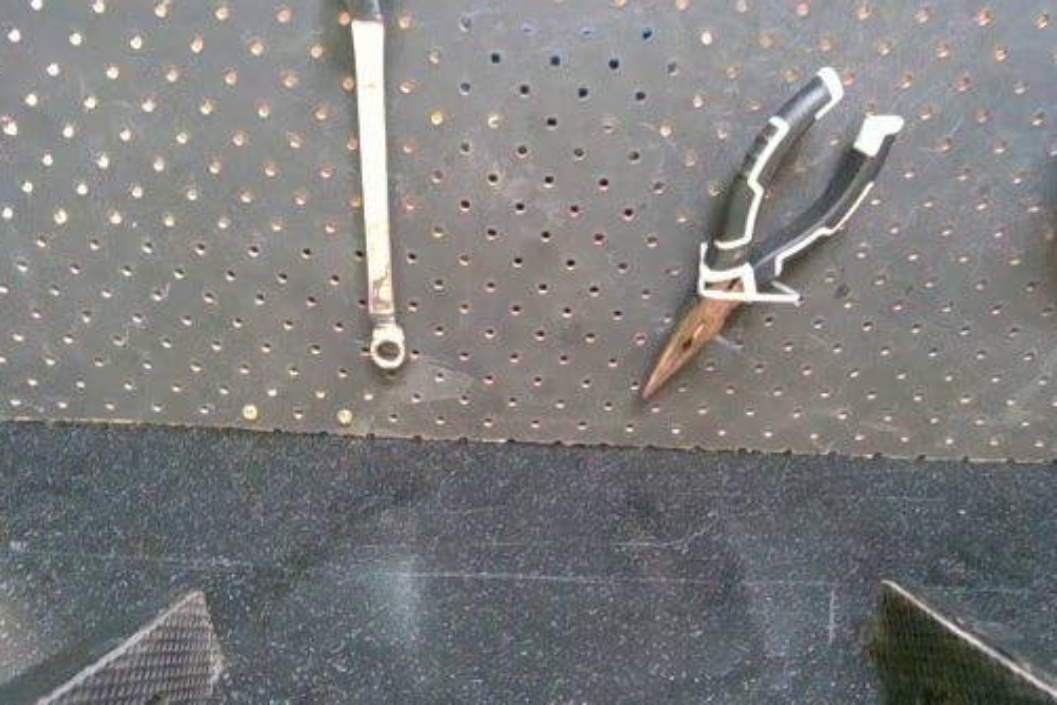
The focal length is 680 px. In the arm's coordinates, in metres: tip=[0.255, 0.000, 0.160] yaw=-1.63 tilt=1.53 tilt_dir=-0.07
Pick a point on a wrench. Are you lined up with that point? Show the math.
Wrench: pixel (373, 186)
Going straight down, the gripper lands: below the picture
Offset right in the picture ≈ -0.085 m
Offset up in the picture ≈ 0.242 m
Picture right, in the arm's axes = (cos(yaw), sin(yaw)) = (cos(-1.63), sin(-1.63)) = (-0.059, -0.998)
Picture up, in the arm's axes = (-sin(yaw), cos(yaw)) = (0.998, -0.059)
Move = offset right × picture right + offset up × picture up = -0.085 × (-0.059, -0.998) + 0.242 × (0.998, -0.059) = (0.247, 0.071) m
Goal = tip + move = (0.255, 0.000) + (0.247, 0.071) = (0.502, 0.071) m
Length of the move = √(0.247² + 0.071²) = 0.257 m
Lined up (within 0.02 m)? 0.257 ≥ 0.02, so no
